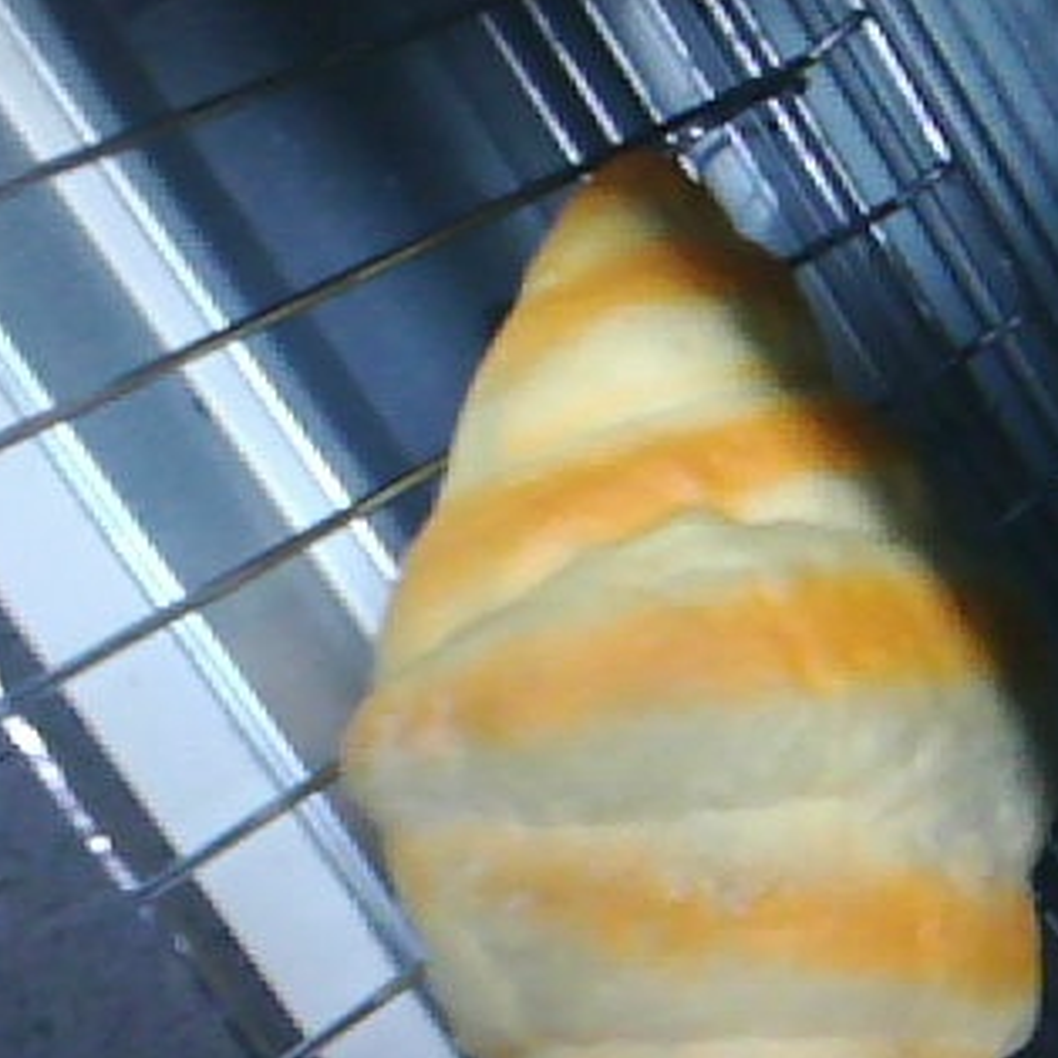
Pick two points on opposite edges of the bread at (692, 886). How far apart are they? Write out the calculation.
True size: about 6.6 cm
Edges: (456, 1026), (1018, 693)
Size in the image = sqrt((1018 - 456)^2 + (1026 - 693)^2) = 653 px
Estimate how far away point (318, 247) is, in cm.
23.2
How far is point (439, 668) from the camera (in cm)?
15.6
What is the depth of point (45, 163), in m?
0.19
